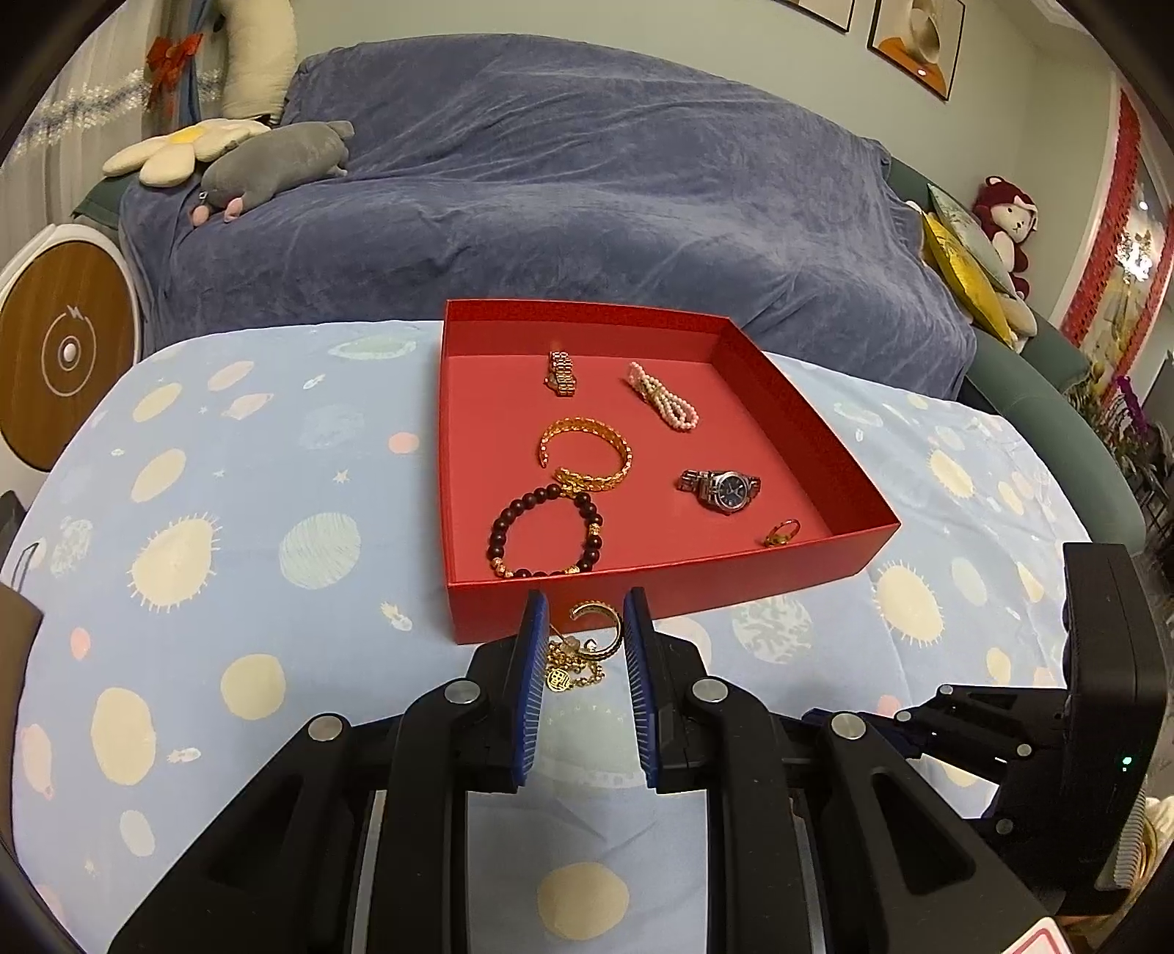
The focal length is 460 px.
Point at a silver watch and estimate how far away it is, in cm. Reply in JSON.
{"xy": [723, 492], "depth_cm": 26.1}
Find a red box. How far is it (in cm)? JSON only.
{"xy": [495, 398], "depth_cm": 30.4}
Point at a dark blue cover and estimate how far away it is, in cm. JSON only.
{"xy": [515, 166], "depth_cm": 89.4}
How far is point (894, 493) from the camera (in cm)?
31.5
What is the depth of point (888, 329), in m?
0.87
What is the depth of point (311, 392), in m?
0.28
